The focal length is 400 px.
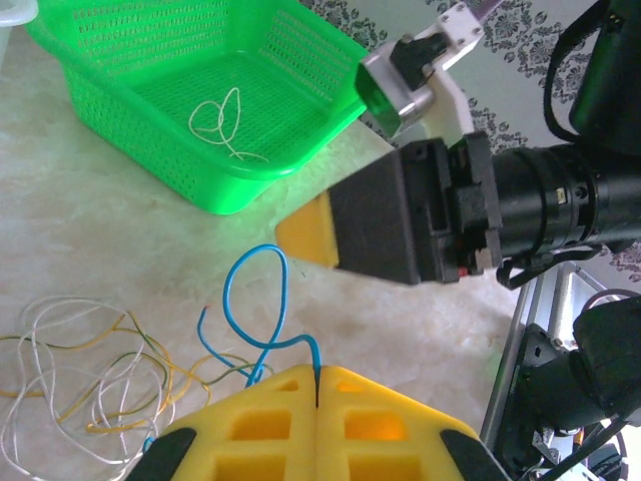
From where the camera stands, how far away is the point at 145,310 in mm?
296

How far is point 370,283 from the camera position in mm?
411

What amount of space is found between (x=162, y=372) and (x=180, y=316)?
4.6cm

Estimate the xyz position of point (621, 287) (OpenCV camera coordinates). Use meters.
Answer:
(0.473, 0.067, 0.599)

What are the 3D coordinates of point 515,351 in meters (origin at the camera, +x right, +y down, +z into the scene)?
(0.226, 0.120, 0.439)

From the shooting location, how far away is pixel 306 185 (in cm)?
46.8

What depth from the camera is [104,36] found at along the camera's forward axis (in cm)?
38.5

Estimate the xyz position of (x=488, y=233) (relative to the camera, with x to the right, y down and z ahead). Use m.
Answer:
(0.074, -0.004, 0.167)

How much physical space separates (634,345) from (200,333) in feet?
1.094

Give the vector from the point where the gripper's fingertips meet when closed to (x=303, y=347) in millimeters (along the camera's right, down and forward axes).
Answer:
(-9, 53, 239)

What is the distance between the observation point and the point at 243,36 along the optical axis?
22.55 inches

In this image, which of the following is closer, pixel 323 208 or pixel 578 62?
pixel 323 208

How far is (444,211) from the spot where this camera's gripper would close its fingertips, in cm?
10.6

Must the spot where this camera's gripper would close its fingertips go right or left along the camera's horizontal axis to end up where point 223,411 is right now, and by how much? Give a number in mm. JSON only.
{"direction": "left", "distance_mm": 17}

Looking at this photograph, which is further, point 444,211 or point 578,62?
point 578,62

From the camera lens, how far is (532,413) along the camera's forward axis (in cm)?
37.4

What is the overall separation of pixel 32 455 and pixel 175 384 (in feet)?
0.278

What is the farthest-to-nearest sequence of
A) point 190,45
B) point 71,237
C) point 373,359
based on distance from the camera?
point 190,45 → point 373,359 → point 71,237

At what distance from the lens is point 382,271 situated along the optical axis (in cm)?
16.8

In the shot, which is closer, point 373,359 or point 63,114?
point 373,359

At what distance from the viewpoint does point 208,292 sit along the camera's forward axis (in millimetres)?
328

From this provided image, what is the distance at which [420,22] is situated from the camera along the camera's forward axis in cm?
58.7

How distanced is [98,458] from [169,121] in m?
0.225

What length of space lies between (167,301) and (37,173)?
0.159 metres

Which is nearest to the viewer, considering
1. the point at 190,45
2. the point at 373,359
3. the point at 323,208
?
the point at 323,208

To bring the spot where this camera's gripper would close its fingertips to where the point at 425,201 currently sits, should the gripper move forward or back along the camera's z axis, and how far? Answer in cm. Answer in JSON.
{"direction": "forward", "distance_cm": 7.8}

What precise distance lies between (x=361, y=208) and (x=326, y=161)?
359mm
